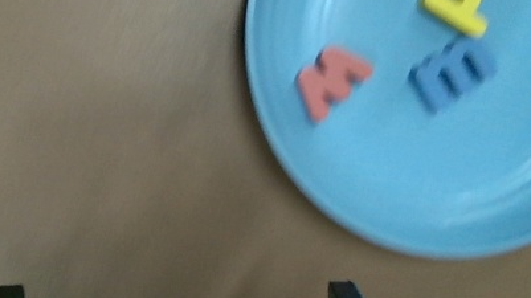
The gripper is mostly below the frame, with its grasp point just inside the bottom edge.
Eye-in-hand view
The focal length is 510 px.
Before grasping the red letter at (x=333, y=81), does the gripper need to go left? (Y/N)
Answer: N
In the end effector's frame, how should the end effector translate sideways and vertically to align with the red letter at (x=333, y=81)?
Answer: right by 6.8 cm, then up by 6.1 cm
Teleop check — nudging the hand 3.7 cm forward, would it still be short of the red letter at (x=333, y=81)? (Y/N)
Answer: Y
